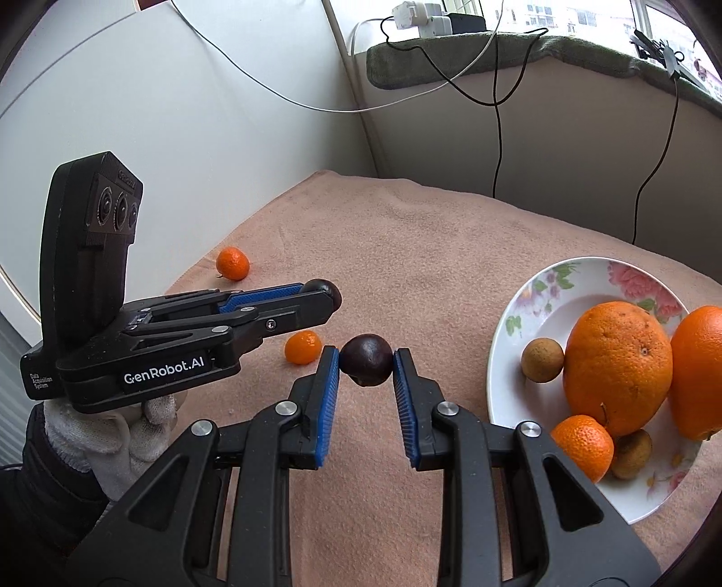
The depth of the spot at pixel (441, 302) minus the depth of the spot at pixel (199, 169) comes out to -8.9 centimetres.
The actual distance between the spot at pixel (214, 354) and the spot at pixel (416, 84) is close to 45.2 centimetres.
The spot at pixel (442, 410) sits 7.7 centimetres from the camera.
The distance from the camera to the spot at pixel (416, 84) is 35.0 centimetres.
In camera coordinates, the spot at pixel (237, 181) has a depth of 34.6 centimetres.
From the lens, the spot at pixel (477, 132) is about 34.3 centimetres away.
